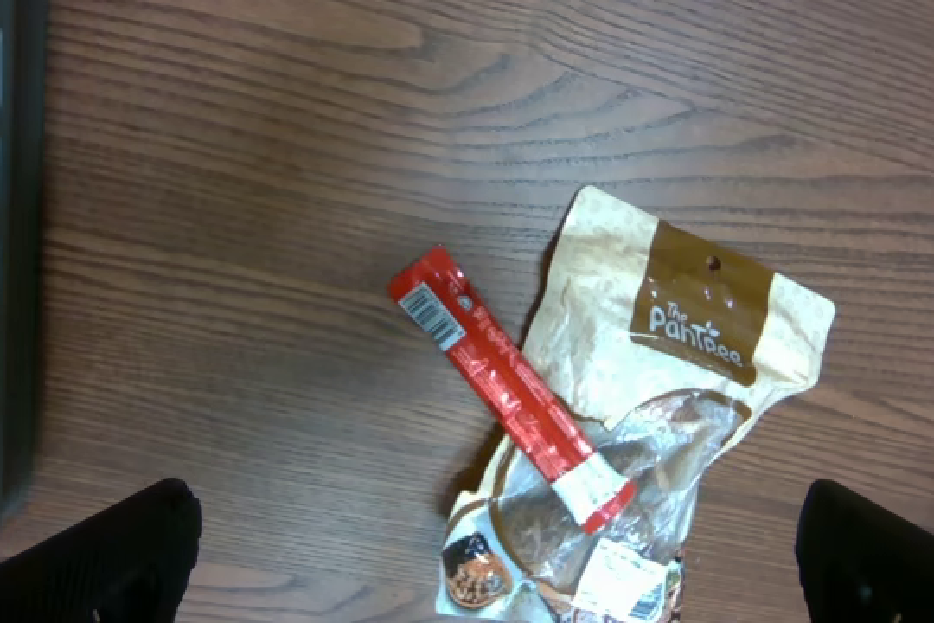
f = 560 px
Gripper aimed at the red stick pack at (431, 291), within 2 centimeters?
(A) No
(B) Yes

(A)

How far ahead, along the approach direction, is the red stick pack from the gripper fingers?
(A) 58.2 centimeters
(B) 17.1 centimeters
(C) 31.5 centimeters
(D) 107.3 centimeters

(B)

depth of the packet at (678, 334)
(A) 39.7 centimeters
(B) 26.2 centimeters
(C) 60.2 centimeters
(D) 17.3 centimeters

(B)

What lateral offset do the fingertips have to make up to be aligned with the packet at (678, 334)?
(A) 8.8 centimeters left
(B) 8.8 centimeters right

(B)

